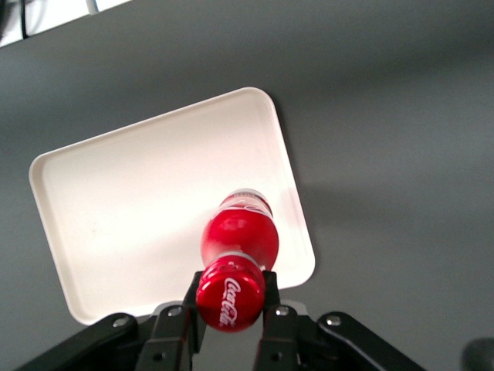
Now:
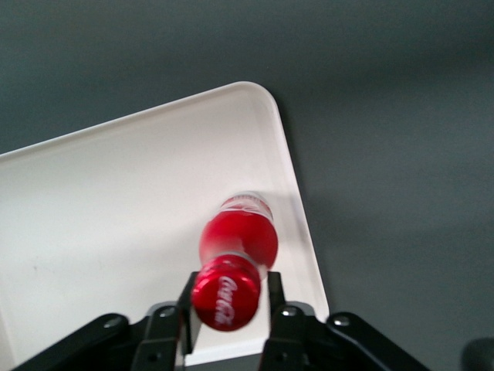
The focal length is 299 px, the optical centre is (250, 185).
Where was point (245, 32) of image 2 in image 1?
[248, 48]
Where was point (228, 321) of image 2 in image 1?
moved
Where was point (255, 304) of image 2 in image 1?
on the gripper
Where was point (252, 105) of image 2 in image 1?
[254, 105]
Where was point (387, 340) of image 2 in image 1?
on the gripper
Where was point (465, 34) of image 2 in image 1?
[417, 47]
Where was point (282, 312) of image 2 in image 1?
on the gripper
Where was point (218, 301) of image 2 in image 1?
moved
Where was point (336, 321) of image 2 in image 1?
on the gripper
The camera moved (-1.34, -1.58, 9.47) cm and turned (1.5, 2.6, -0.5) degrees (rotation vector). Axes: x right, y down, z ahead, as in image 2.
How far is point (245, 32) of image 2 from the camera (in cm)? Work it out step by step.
Match in image 1: (248, 48)
Lens distortion: small
With the camera's turn undone = (248, 48) rotated by (-1.5, -2.6, 0.5) degrees = (236, 57)
Disparity in y = 57 − 32 = 25 px
Pixels from centre = 57 − 185 = -128 px
Depth = (focal length × move down − pixels from centre × move ahead) ÷ disparity = (299 × (-1.58) − (-128) × 9.47) ÷ 25 = (-472.42 − (-1212.16)) ÷ 25 = 739.74 ÷ 25 = 29.6 cm
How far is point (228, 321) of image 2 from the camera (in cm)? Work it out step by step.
Match in image 1: it moved, so can't triangulate
Estimated depth ≈ 11.6 cm
